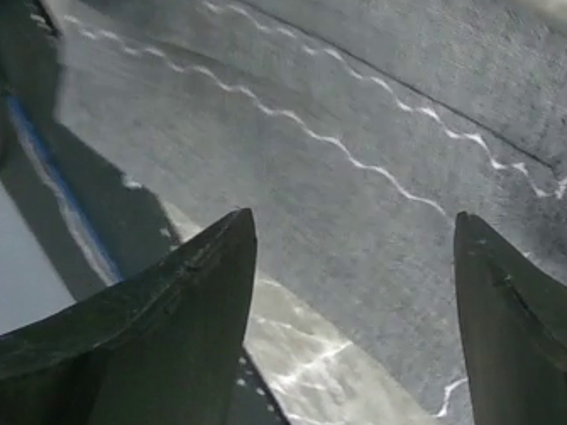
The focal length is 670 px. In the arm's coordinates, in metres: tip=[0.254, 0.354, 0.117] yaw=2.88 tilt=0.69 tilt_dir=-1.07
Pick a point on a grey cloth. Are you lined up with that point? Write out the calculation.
Grey cloth: at (285, 65)
Spot straight below the gripper: (478, 124)
Gap right in the picture ≈ -0.081 m
Gap up in the picture ≈ 0.006 m
Picture right, in the arm's axes = (cos(yaw), sin(yaw)) = (cos(2.88), sin(2.88)) = (-0.966, 0.259)
Picture up, in the arm's axes = (-sin(yaw), cos(yaw)) = (-0.259, -0.966)
Move = gap right * picture right + gap up * picture up = -0.081 * (-0.966, 0.259) + 0.006 * (-0.259, -0.966) = (0.077, -0.027) m
Goal = tip + move = (0.254, 0.354) + (0.077, -0.027) = (0.331, 0.327) m
Length of the move = sqrt(0.077^2 + (-0.027)^2) = 0.082 m
Lined up (within 0.02 m)? 0.082 >= 0.02, so no
